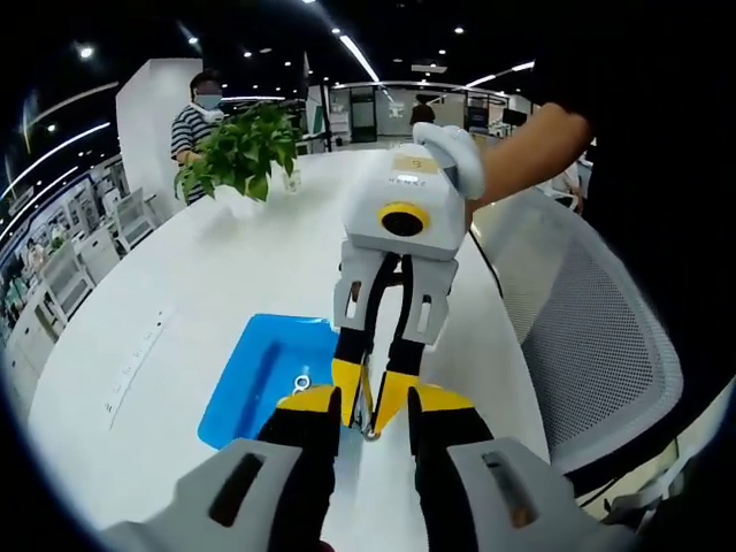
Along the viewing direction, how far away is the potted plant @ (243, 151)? 48.0 cm
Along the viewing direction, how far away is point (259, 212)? 70.1 cm
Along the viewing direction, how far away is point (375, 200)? 12.2 cm
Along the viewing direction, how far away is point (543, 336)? 28.2 cm
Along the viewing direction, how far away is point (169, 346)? 27.8 cm
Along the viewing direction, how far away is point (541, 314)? 31.1 cm
